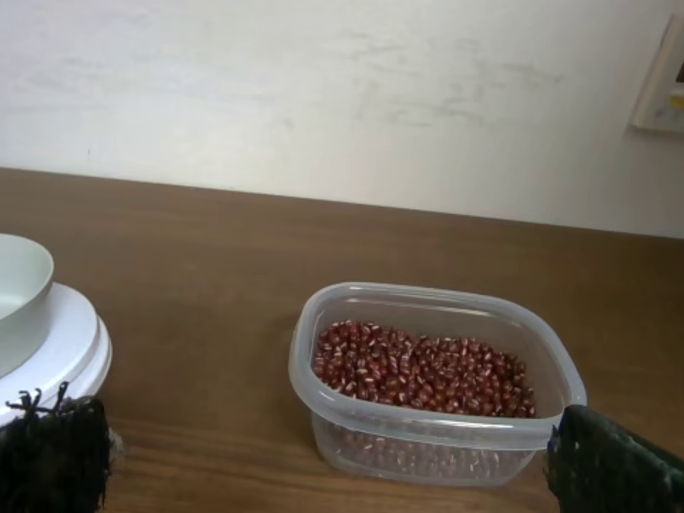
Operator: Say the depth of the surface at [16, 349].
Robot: It's roughly 25.4 cm from the lens.
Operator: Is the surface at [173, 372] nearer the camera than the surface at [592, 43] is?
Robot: Yes
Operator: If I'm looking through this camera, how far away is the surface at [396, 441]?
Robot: Close to 24.2 cm.
